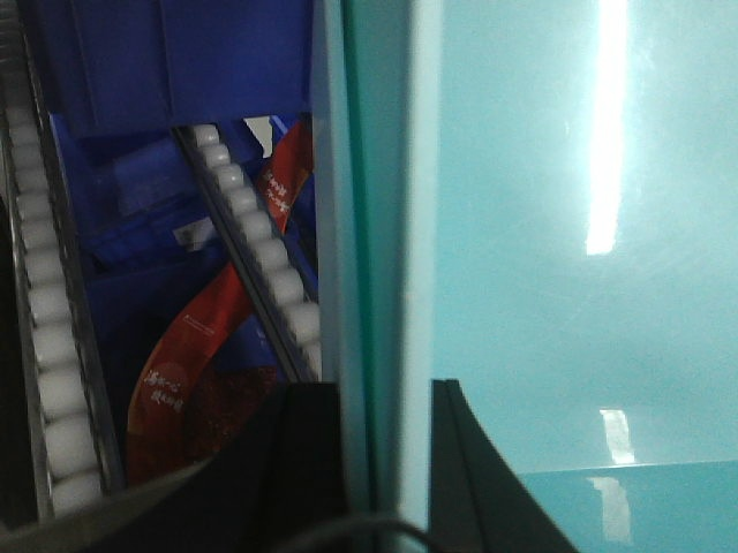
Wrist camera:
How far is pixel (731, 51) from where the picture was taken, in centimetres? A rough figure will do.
approx. 19 cm
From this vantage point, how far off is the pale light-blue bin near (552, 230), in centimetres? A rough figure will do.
approx. 18 cm
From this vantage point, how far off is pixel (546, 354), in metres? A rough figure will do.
approx. 0.19 m
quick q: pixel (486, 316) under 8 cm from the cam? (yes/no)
no
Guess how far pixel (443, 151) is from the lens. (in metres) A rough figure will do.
approx. 0.17 m
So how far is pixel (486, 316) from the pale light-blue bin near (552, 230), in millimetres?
approx. 34 mm
